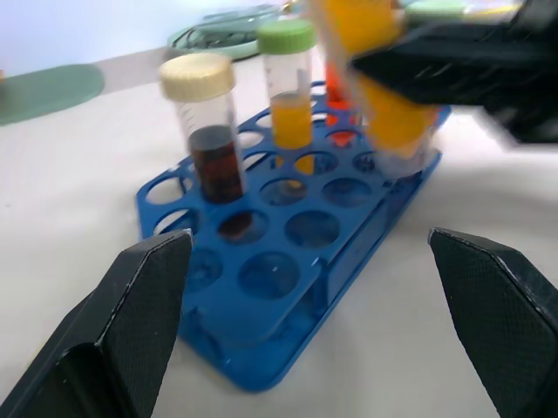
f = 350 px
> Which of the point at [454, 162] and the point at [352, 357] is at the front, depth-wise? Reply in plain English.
I'd say the point at [352, 357].
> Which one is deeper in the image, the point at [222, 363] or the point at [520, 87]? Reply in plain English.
The point at [222, 363] is further.
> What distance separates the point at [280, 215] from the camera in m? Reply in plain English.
Depth: 0.183 m.
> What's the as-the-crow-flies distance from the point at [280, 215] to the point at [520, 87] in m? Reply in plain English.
It's about 0.115 m.
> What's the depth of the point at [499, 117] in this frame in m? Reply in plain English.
Maybe 0.140 m.
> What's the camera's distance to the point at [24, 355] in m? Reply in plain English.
Estimated at 0.178 m.
